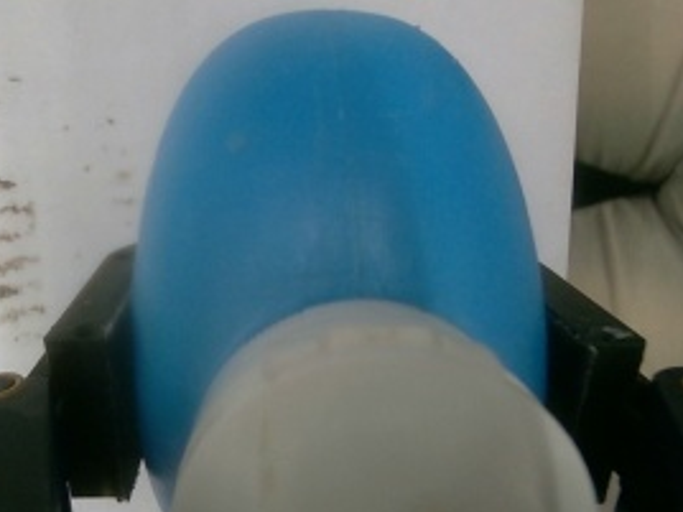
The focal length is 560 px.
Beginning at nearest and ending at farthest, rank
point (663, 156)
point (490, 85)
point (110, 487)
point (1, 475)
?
point (1, 475)
point (110, 487)
point (490, 85)
point (663, 156)

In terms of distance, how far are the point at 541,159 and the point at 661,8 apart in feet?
0.571

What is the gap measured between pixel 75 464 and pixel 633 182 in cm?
45.3

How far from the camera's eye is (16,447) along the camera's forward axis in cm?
5.7

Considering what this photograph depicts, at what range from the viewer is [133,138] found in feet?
0.705

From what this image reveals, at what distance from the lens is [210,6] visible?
0.210 meters

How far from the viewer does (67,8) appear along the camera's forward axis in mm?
203

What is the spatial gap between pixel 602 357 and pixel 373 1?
0.180 m

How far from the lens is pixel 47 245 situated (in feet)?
0.713

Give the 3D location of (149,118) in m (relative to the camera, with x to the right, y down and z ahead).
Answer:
(-0.077, -0.055, 0.214)

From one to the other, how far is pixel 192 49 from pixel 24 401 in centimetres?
18.0

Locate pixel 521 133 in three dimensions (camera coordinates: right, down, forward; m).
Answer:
(0.071, -0.049, 0.235)

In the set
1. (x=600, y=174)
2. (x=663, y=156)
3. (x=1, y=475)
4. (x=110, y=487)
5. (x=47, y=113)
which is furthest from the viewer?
(x=600, y=174)

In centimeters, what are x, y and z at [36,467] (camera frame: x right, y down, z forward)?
(-3.3, 2.3, 5.5)

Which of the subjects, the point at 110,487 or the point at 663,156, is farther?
the point at 663,156

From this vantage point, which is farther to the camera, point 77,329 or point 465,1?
point 465,1

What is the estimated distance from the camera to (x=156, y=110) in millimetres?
214

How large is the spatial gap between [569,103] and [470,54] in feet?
0.148

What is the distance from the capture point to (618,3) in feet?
1.118

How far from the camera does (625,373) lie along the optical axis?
82 mm

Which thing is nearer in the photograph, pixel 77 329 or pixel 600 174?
pixel 77 329

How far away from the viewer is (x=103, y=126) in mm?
212
